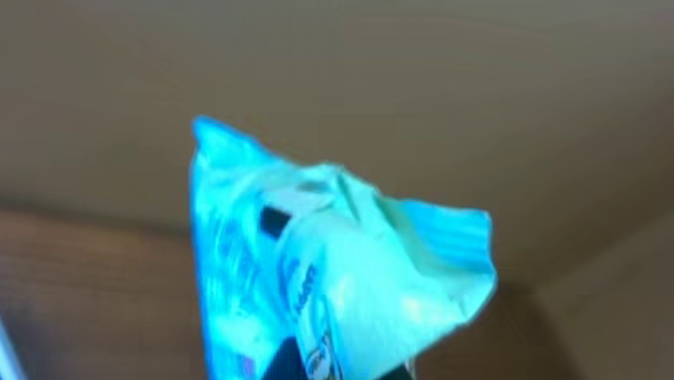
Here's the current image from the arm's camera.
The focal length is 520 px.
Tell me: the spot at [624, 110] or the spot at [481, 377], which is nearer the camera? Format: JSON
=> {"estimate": "spot at [624, 110]"}
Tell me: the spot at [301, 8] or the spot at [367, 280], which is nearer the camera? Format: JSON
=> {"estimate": "spot at [367, 280]"}
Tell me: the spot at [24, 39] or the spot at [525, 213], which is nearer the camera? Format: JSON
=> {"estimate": "spot at [24, 39]"}
